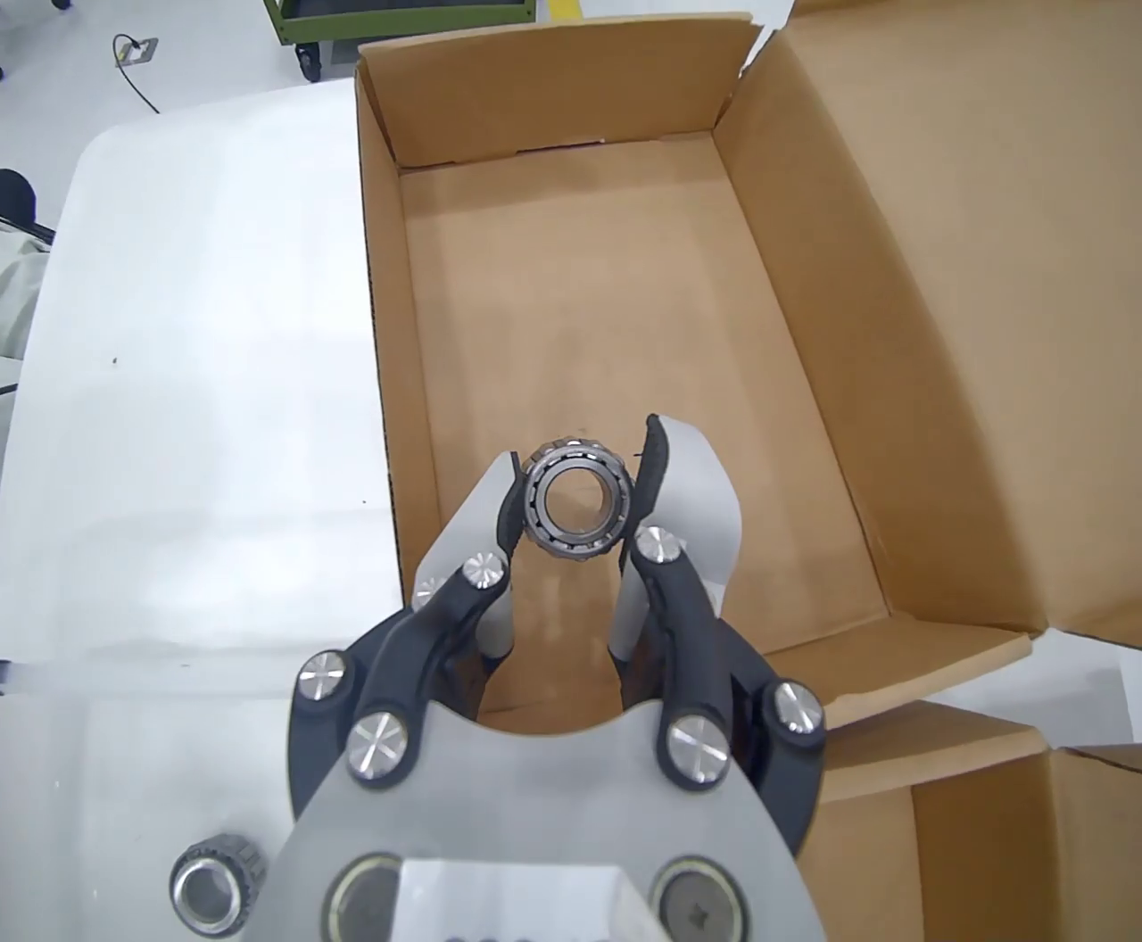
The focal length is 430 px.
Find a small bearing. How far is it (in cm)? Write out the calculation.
Location: (560, 456)
Edges: (577, 439), (577, 558)
Span in pixels = 558 - 439 = 119 px
Physical span ≈ 3.4 cm
Distance = focal length · physical span / span in pixels = 430 · 3.4 / 119 = 12.3 cm
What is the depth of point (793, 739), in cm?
6.1
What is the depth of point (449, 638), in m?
0.075
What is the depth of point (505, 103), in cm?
22.4
